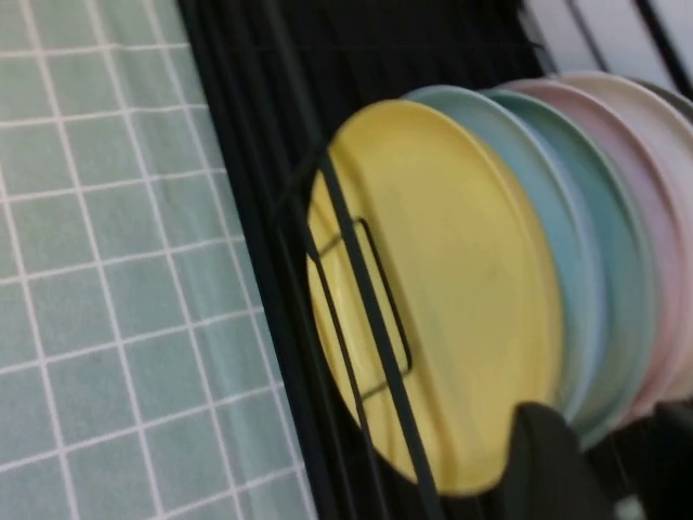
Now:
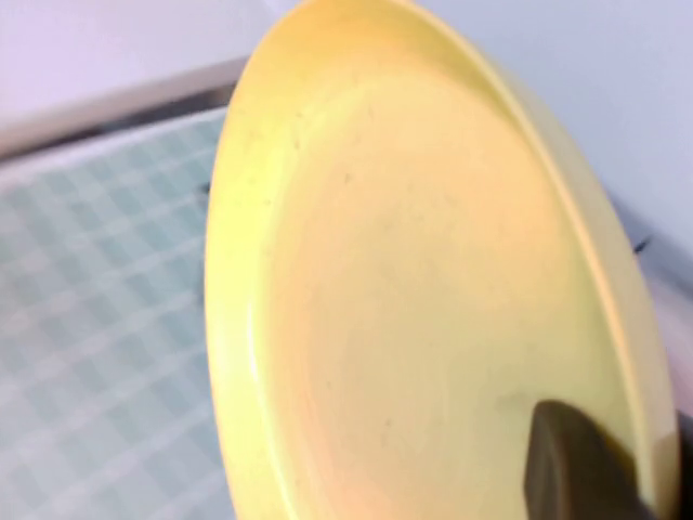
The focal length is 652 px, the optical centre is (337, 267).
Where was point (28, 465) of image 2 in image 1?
out of view
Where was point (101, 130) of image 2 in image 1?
out of view
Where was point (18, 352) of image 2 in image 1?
out of view
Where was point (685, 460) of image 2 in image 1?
on the gripper
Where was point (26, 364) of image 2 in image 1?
out of view
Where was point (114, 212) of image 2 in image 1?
out of view
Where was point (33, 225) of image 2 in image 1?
out of view
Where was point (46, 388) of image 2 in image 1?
out of view
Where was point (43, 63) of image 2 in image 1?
out of view
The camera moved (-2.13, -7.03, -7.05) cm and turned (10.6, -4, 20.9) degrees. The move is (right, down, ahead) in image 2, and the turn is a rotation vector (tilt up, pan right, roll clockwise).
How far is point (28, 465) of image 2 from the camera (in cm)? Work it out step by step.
Same point in image 1: out of view, so can't triangulate
Estimated depth ≈ 48.9 cm
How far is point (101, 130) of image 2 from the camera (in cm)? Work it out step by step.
Same point in image 1: out of view, so can't triangulate
Estimated depth ≈ 69.0 cm
